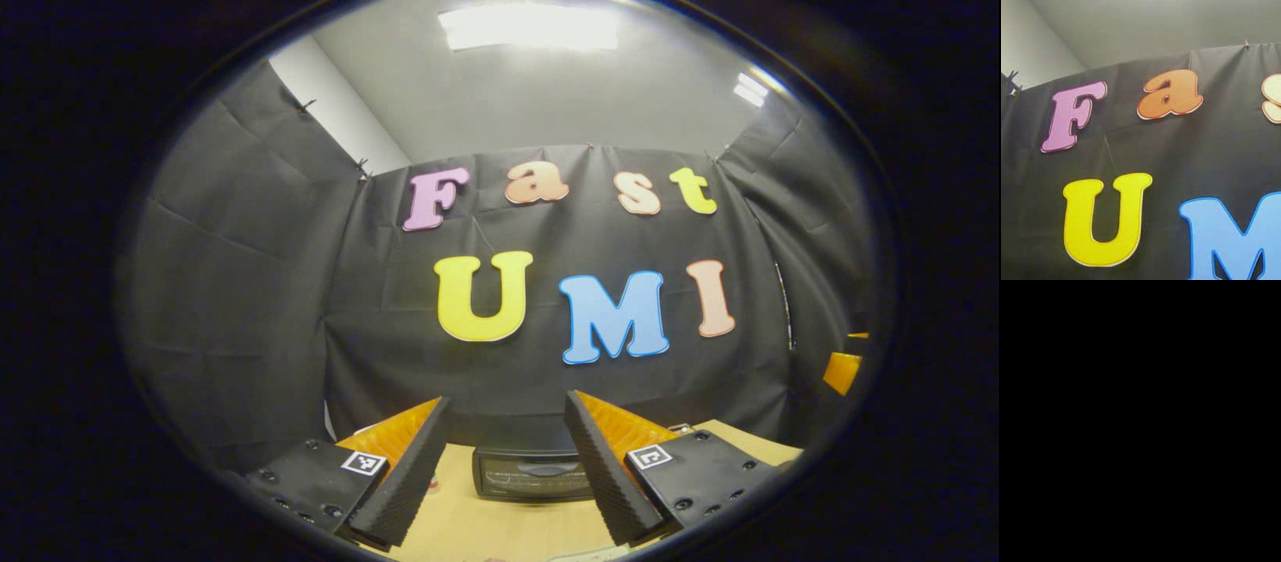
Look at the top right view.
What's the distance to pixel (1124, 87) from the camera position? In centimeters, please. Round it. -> It's 117 centimeters away.
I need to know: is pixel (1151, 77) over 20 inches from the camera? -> yes
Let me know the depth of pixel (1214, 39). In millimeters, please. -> I'd say 2605 millimeters.
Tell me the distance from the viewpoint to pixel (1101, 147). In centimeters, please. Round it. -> It's 105 centimeters away.
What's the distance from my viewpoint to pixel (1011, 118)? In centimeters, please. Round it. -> It's about 140 centimeters away.
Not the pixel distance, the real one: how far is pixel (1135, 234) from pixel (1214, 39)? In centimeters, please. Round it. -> Roughly 233 centimeters.
